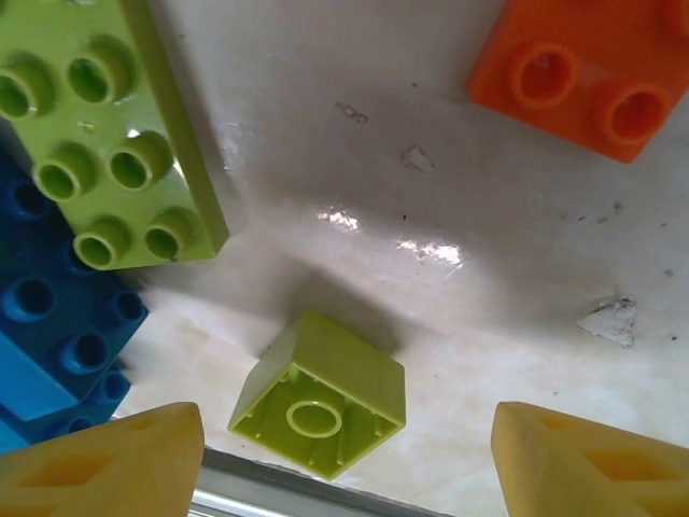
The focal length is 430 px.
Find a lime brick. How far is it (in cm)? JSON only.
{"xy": [320, 393], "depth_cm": 9.9}
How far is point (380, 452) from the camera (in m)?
0.14
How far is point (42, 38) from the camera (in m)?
0.07
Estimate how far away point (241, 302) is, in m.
0.11
